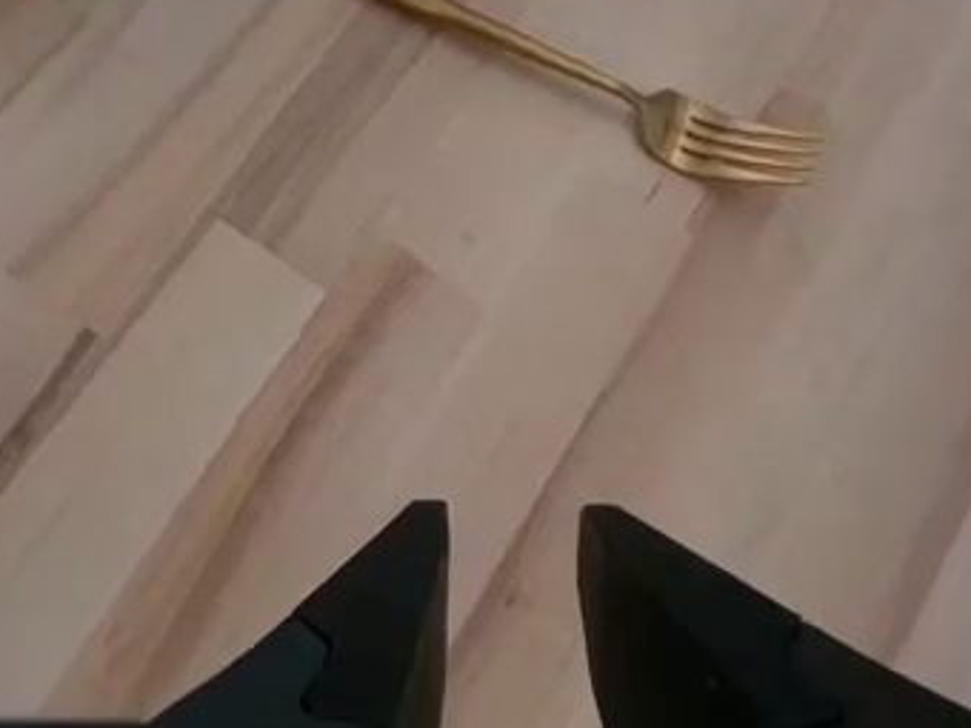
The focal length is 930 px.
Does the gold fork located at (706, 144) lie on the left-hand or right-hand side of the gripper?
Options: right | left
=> right
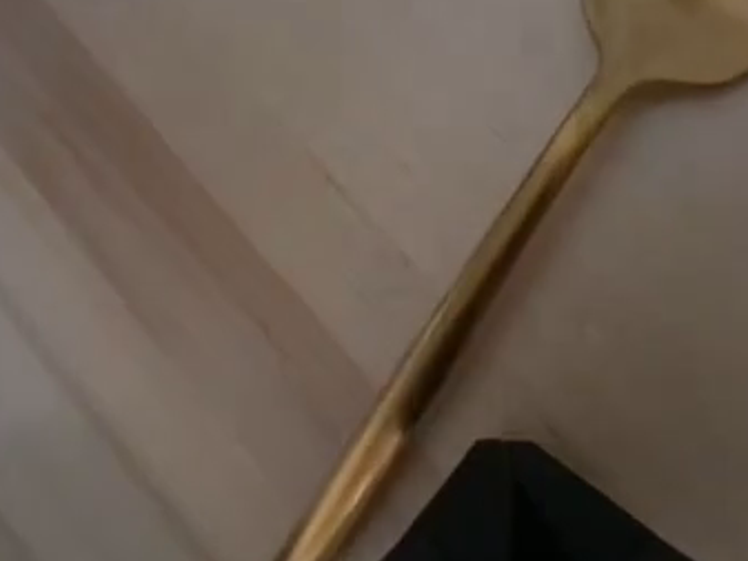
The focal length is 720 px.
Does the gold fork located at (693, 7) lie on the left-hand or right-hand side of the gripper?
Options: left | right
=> right
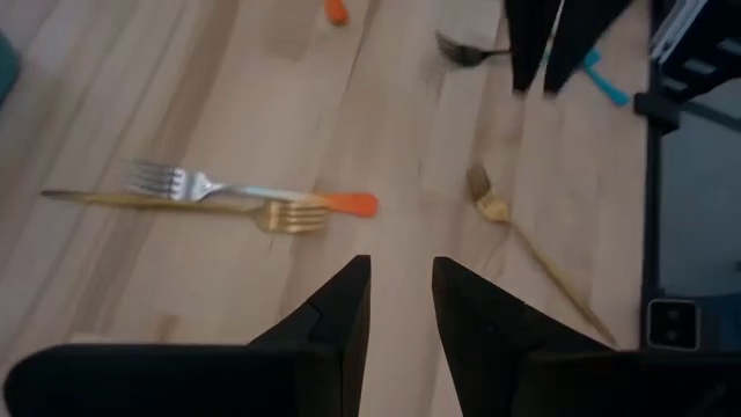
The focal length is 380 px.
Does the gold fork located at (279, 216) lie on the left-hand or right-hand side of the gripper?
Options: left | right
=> left
